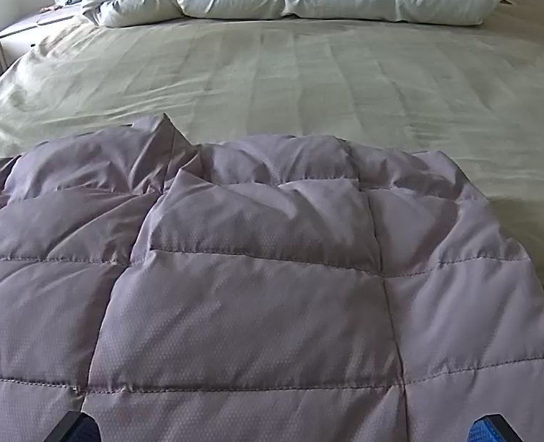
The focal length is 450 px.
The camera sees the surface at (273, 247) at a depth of 0.228 meters.
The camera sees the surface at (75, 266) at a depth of 0.219 meters.
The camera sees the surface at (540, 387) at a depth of 0.171 meters.
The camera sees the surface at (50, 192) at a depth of 0.280 meters.
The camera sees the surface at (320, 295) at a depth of 0.208 meters.
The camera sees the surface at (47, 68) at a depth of 0.789 meters.
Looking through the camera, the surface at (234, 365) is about 0.178 meters away.
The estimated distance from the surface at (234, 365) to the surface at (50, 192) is 0.189 meters.
